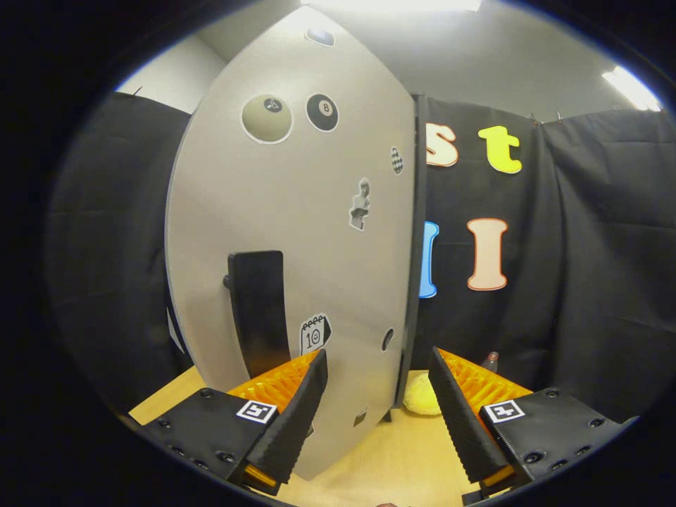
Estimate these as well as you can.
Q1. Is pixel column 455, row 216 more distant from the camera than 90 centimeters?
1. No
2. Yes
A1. 1.

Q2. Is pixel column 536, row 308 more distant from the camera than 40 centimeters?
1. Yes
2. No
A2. 1.

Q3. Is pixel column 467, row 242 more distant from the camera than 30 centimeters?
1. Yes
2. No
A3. 1.

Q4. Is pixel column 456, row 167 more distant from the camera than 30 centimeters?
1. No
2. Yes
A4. 2.

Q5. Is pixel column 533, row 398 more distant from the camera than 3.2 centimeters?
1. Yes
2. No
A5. 1.

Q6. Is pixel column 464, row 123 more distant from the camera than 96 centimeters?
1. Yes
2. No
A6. 2.

